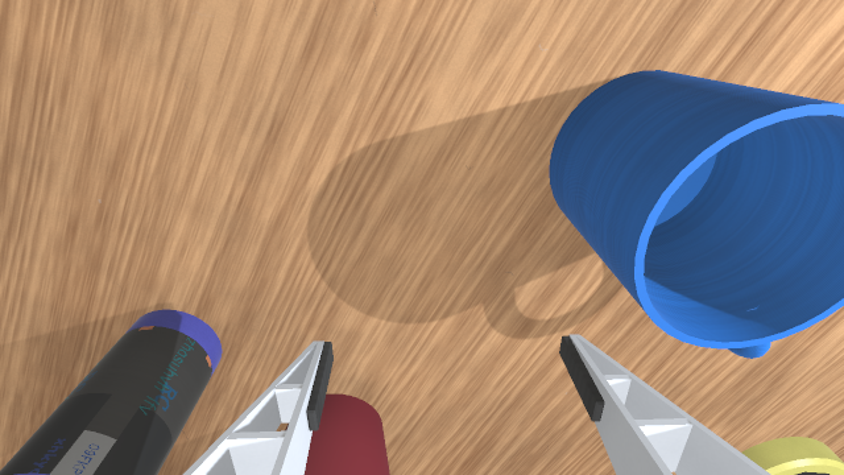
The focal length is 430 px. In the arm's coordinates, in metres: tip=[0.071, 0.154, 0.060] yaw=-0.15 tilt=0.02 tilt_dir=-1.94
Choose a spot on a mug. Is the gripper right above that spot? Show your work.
Mug: pixel (727, 219)
Where the gripper would land: (428, 196)
Error right in the picture ~ 0.136 m
Error up in the picture ~ -0.002 m
Picture right, in the arm's axes = (cos(yaw), sin(yaw)) = (cos(-0.15), sin(-0.15)) = (0.989, -0.149)
Picture up, in the arm's axes = (-sin(yaw), cos(yaw)) = (0.149, 0.989)
Move = error right * picture right + error up * picture up = 0.136 * (0.989, -0.149) + (-0.002) * (0.149, 0.989) = (0.134, -0.022) m
Goal = tip + move = (0.071, 0.154) + (0.134, -0.022) = (0.205, 0.132) m
Distance to move = sqrt(0.134**2 + (-0.022)**2) = 0.136 m
Lined up (within 0.02 m)? 0.136 >= 0.02, so no
